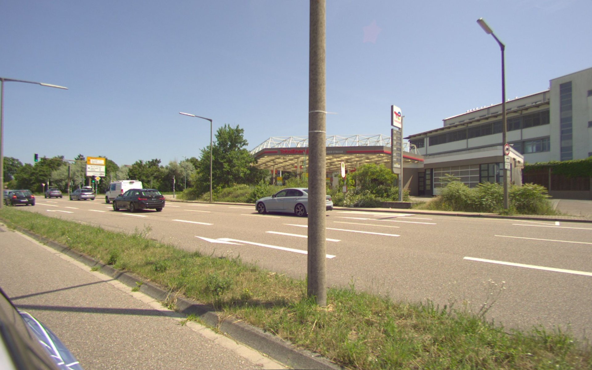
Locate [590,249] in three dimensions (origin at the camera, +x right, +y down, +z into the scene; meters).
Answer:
(6.76, 1.44, 6.95)

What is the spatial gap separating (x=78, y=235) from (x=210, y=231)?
3.74 m

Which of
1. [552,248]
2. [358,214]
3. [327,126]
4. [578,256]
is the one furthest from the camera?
[358,214]

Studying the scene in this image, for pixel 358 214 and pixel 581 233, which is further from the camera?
pixel 358 214

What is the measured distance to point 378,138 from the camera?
3713 centimetres

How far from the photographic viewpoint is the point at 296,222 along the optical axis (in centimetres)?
1315

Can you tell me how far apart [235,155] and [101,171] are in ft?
91.2

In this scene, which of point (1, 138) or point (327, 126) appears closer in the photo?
point (327, 126)

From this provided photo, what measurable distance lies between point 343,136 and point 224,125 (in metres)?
16.1

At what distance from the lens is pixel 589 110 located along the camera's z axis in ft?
130

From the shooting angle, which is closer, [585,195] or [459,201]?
[459,201]

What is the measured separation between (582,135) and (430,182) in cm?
2427

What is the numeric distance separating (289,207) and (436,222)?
22.4ft

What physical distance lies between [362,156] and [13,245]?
99.4 feet

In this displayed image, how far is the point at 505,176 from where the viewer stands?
26626 mm

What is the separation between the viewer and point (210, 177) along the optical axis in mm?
37629

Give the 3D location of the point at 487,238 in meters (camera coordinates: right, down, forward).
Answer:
(5.40, 1.47, 8.49)

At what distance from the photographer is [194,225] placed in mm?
12383

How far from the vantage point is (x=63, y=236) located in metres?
8.79

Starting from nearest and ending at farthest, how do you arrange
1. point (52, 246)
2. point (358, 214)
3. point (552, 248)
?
point (552, 248)
point (52, 246)
point (358, 214)

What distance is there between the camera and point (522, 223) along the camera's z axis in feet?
38.9

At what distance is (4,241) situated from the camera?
9.22 metres

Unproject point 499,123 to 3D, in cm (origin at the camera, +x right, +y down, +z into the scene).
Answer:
(3692, -1037, 5443)
